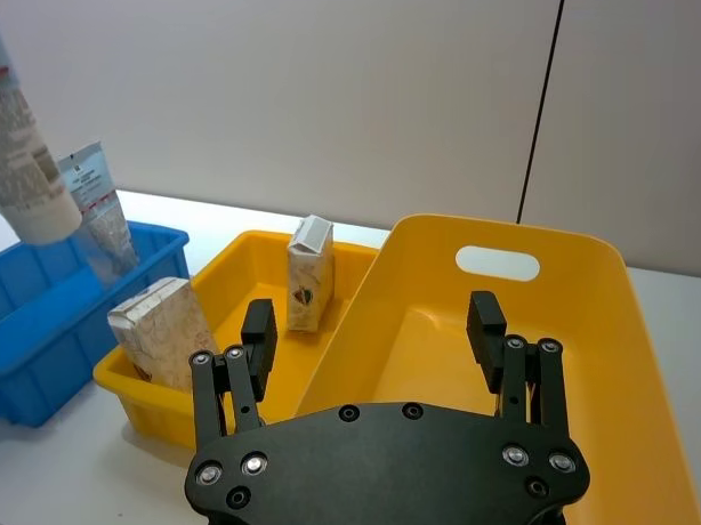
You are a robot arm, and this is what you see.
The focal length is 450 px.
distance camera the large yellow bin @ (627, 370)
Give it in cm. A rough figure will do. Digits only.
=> 29
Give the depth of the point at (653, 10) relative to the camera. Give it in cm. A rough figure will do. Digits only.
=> 39
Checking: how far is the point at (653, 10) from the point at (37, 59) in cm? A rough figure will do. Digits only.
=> 77
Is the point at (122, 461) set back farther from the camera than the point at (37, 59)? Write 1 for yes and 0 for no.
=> 0
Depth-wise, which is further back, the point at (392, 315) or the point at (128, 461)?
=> point at (392, 315)
